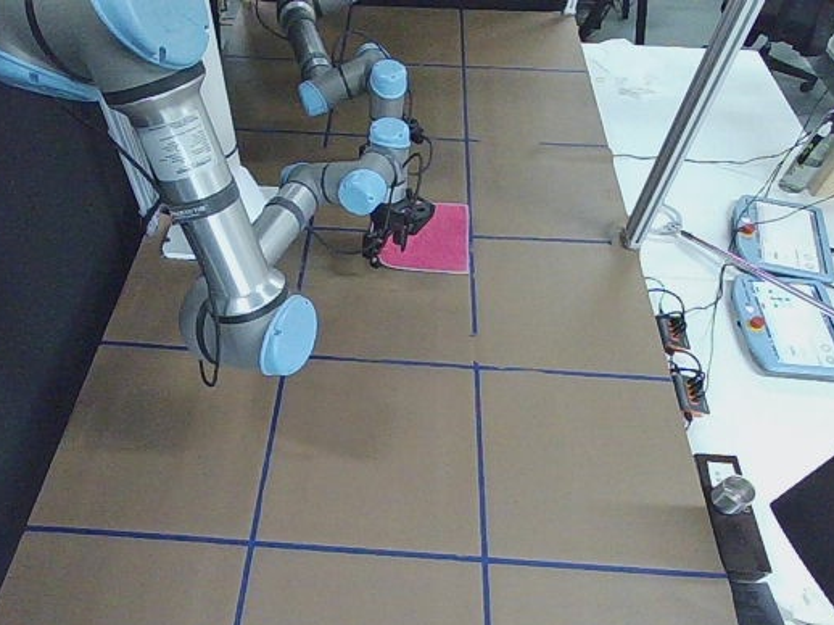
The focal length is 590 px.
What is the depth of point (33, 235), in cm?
113.3
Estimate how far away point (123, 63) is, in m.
0.594
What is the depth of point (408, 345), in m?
1.269
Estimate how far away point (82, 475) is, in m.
1.090
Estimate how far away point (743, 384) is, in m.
1.339
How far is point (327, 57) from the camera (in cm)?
137.6
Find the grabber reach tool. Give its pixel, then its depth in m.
(665, 221), 1.631 m
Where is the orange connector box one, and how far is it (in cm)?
(673, 329), 137.2 cm
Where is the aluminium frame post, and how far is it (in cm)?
(662, 176), 126.5 cm
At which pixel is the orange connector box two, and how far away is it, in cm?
(688, 382), 129.3 cm
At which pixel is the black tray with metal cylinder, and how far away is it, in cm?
(739, 535), 106.6 cm
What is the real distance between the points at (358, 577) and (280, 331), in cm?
44.8
